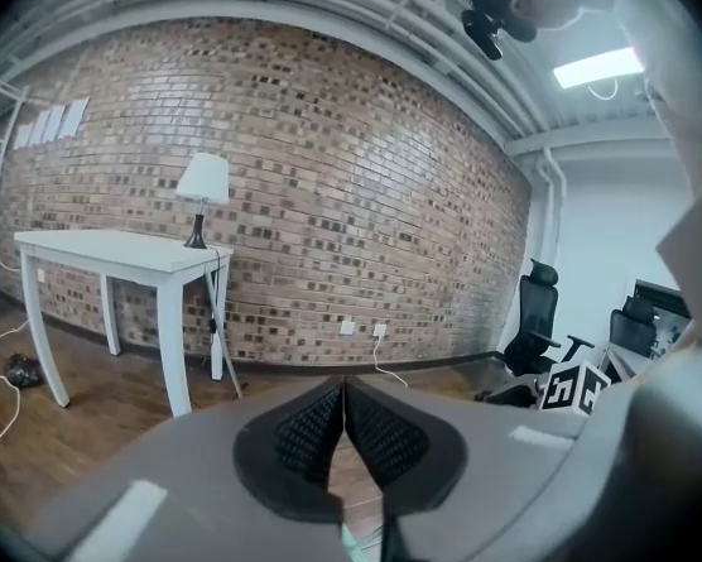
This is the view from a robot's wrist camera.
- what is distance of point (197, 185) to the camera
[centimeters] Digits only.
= 52.8
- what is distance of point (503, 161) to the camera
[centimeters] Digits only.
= 156.2
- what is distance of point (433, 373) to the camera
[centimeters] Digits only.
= 156.7
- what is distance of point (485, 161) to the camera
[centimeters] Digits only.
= 144.9
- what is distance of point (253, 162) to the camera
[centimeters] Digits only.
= 83.7
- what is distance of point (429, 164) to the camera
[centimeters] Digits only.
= 122.7
